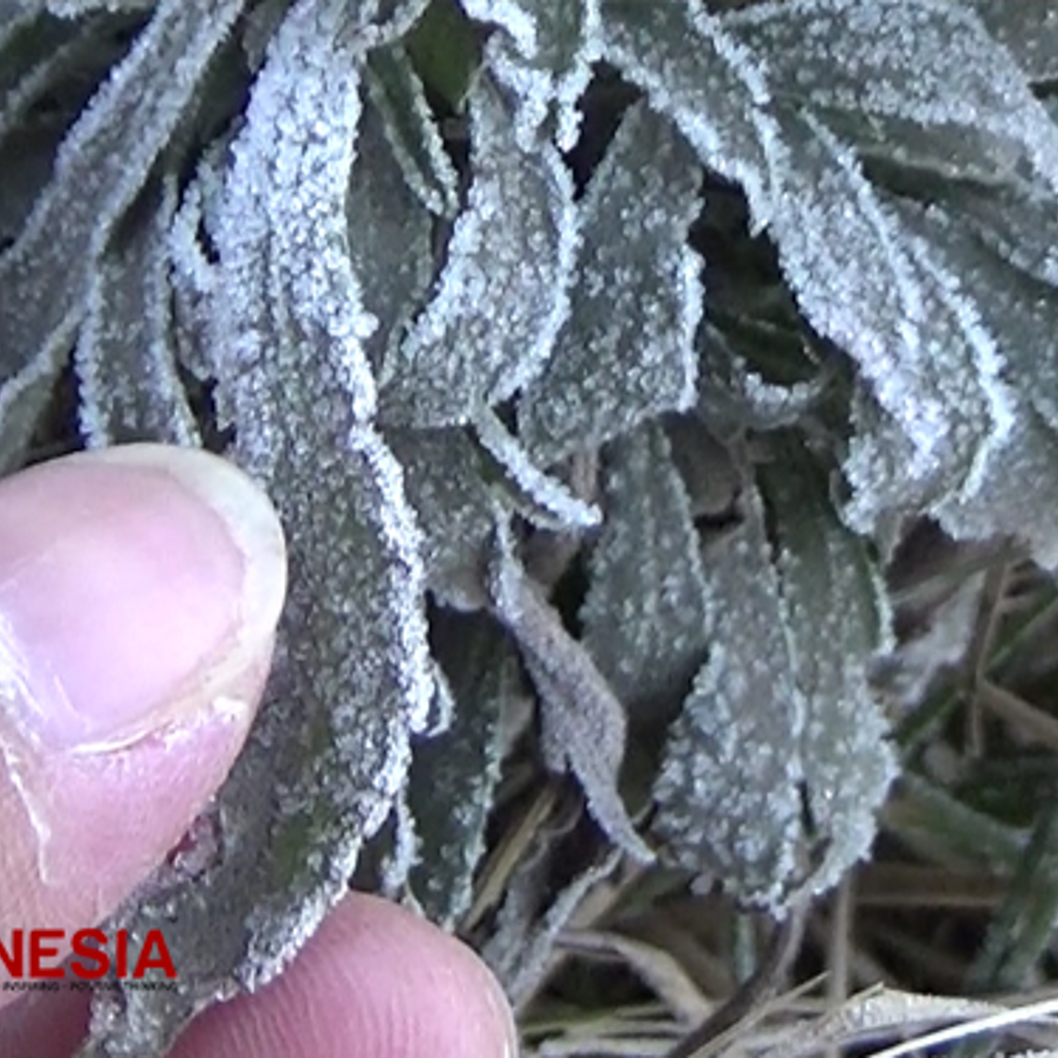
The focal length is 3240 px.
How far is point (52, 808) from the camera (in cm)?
15.2
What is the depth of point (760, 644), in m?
0.178
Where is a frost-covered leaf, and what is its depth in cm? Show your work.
Pixel: (780, 701)
Edge pixels: (763, 904), (808, 458)
Apparent span = sqrt((808 - 763)**2 + (904 - 458)**2) = 448 px
Physical span ~ 2.5 cm
Depth = focal length * physical span / apparent span = 3240 * 2.5 / 448 = 18.1 cm
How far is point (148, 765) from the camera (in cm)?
15.4
